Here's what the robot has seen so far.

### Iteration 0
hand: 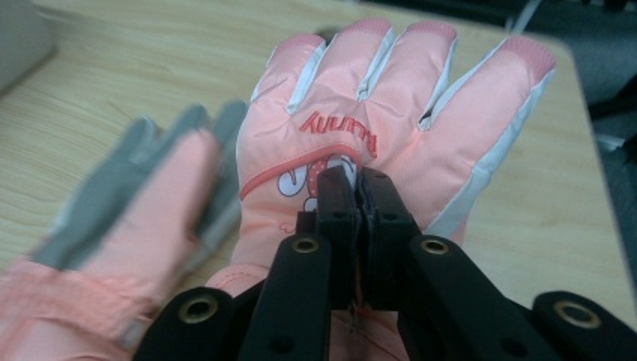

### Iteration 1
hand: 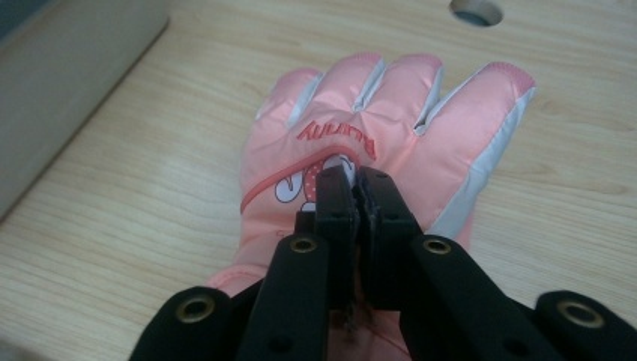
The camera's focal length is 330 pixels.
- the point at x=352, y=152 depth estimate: 4.8 inches
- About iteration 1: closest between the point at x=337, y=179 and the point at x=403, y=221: the point at x=403, y=221
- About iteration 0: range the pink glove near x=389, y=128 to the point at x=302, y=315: 3.5 inches
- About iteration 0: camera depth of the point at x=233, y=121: 9.3 inches
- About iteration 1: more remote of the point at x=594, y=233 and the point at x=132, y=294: the point at x=594, y=233
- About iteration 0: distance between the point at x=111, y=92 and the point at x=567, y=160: 15.6 inches
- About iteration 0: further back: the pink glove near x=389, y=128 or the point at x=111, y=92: the point at x=111, y=92
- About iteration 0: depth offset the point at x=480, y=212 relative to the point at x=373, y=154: 4.5 inches
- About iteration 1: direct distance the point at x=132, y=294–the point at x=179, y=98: 5.4 inches
